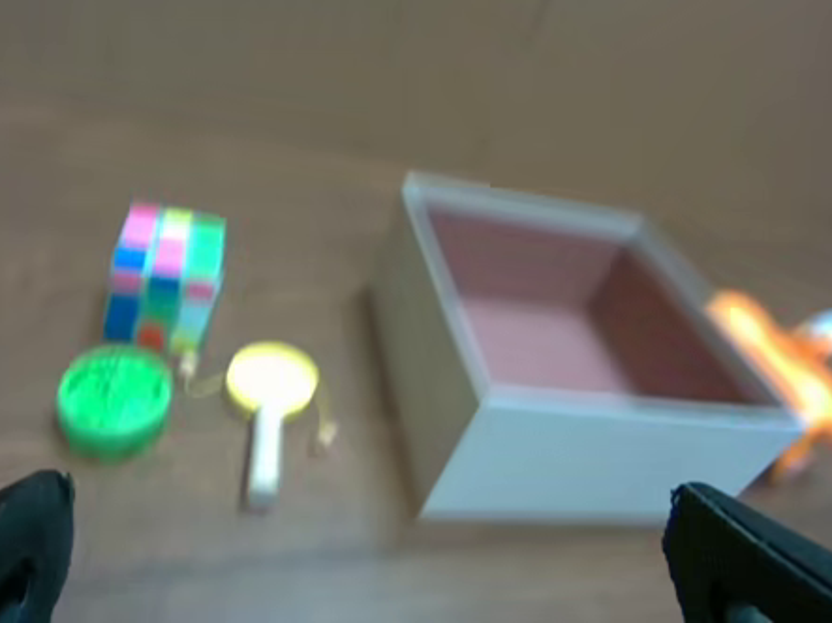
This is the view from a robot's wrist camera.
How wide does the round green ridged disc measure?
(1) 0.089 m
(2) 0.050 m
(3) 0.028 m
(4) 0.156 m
(2) 0.050 m
